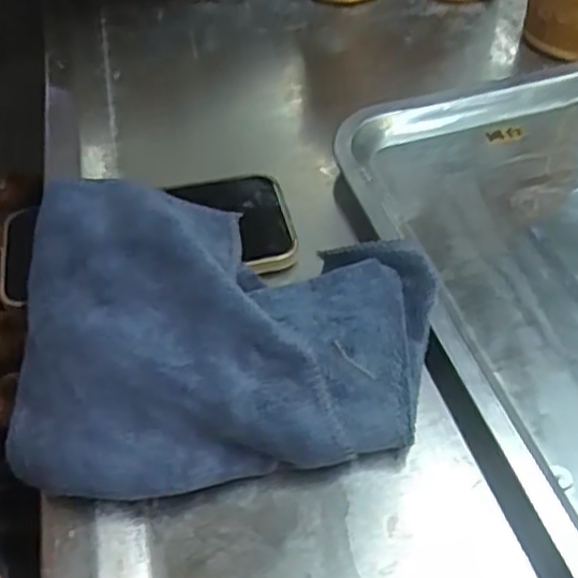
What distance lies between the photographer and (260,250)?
1.221 feet

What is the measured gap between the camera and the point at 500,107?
0.467 m

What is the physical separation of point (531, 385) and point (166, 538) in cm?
18.3

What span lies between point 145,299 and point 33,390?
6.4 centimetres

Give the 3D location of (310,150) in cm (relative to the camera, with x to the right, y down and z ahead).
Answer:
(1.4, -9.0, 45.1)

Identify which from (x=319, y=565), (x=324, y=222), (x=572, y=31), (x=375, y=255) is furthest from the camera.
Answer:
(x=572, y=31)

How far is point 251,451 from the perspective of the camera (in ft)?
0.966

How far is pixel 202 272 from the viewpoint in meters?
0.309

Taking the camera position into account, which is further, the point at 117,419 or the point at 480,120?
the point at 480,120

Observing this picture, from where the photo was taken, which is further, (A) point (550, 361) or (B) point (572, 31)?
(B) point (572, 31)

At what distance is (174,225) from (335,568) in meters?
0.169

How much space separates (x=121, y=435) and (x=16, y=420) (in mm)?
57

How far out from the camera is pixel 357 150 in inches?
17.32

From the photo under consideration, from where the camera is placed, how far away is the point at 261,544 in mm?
286

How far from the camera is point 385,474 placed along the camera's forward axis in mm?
305

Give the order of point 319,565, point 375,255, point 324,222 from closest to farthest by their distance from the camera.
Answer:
point 319,565, point 375,255, point 324,222

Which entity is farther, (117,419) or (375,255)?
(375,255)

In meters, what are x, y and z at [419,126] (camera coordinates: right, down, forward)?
(0.086, -0.107, 0.453)

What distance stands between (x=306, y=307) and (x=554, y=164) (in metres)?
0.224

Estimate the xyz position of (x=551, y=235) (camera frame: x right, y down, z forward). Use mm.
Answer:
(153, -31, 399)

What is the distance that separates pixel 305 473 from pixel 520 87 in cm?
31.6

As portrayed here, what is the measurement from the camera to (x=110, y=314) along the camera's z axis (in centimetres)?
31.1

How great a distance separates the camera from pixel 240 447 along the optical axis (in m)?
0.293
